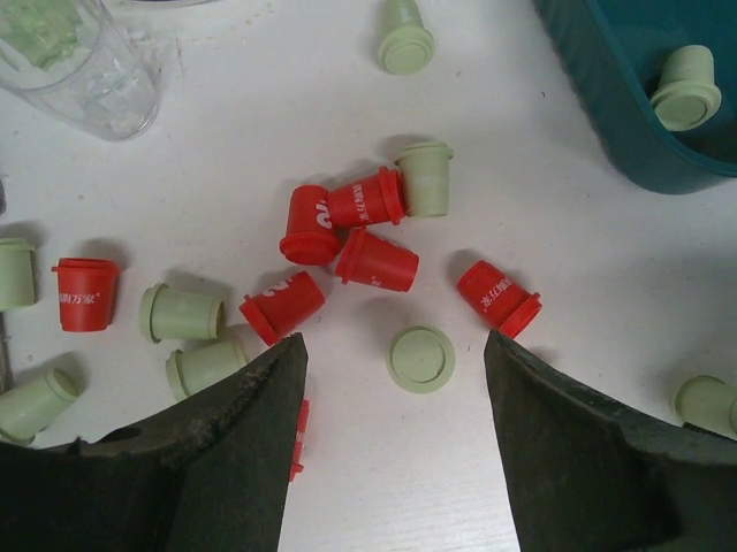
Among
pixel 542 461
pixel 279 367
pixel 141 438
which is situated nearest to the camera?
pixel 141 438

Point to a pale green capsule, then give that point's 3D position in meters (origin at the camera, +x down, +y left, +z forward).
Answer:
(422,359), at (0.042, -0.027, 0.234)

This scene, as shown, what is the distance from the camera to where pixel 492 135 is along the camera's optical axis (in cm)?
29.6

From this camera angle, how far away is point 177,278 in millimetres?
291

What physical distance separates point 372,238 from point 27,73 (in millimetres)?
220

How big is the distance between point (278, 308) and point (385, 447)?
4.09 inches

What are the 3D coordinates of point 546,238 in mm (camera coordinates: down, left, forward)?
(-25, -111, 282)

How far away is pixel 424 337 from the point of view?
0.23 m

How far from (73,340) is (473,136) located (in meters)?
0.29

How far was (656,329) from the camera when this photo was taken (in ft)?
0.89

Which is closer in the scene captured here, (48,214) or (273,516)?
(273,516)

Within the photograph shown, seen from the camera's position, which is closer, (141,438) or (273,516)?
(141,438)

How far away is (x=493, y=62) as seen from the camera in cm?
30.4

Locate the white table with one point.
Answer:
(289, 104)

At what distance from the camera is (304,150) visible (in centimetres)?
30.1

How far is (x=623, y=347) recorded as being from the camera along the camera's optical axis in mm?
269

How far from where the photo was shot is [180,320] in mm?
258

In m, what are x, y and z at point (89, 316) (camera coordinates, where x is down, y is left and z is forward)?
(0.023, 0.168, 0.268)

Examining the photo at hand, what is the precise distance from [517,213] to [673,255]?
0.323ft
